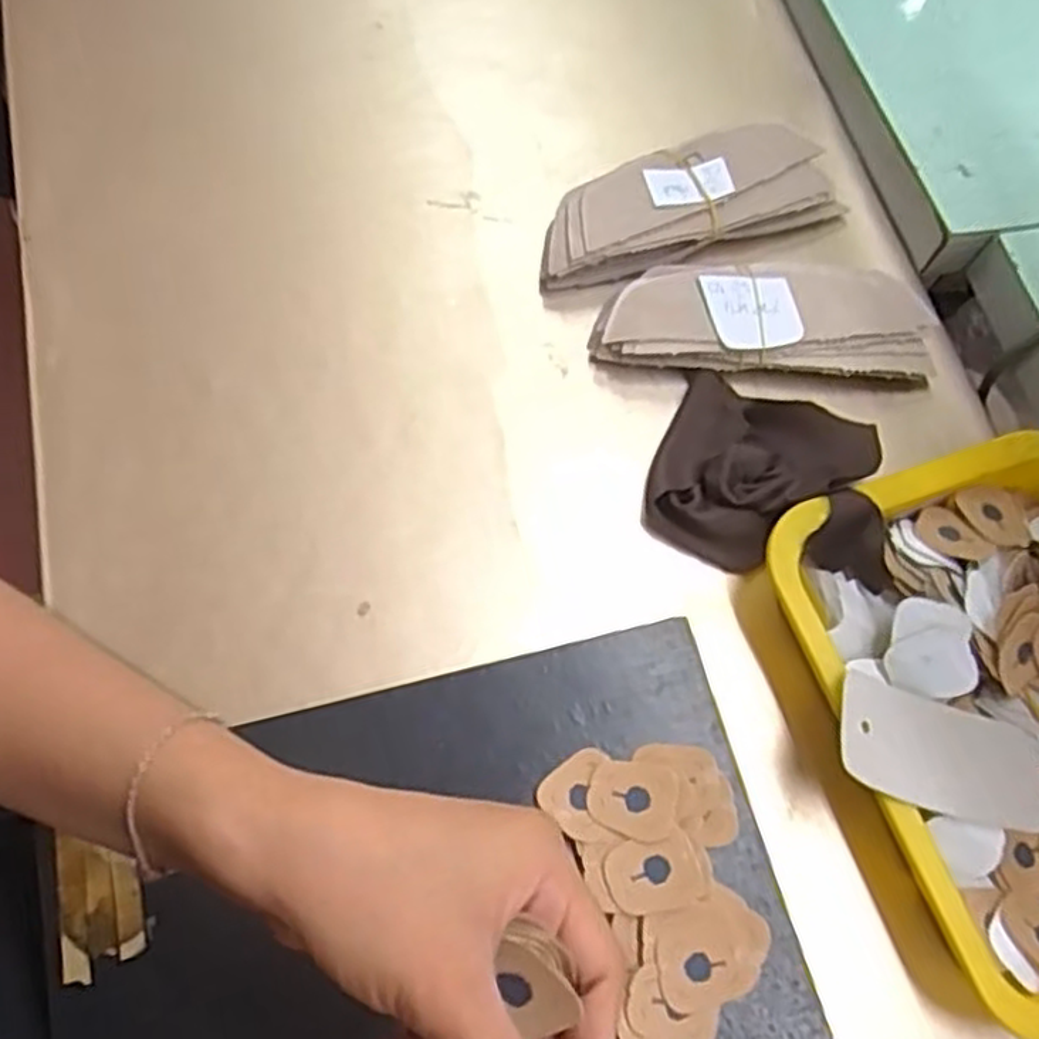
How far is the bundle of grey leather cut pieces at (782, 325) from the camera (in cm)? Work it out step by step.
Opposite edges: (603, 305), (936, 327)
Actual size ~ 19.4 cm
Apparent size = sqrt((936 - 603)**2 + (327 - 305)**2) = 334 px
Focal length ~ 910 px
Depth = focal length * actual size / apparent size = 910 * 19.4 / 334 = 52.9 cm
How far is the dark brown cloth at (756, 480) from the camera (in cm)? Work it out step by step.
Opposite edges: (682, 397), (879, 468)
Actual size ~ 11.2 cm
Apparent size = sqrt((879 - 682)**2 + (468 - 397)**2) = 209 px
Depth = focal length * actual size / apparent size = 910 * 11.2 / 209 = 48.8 cm
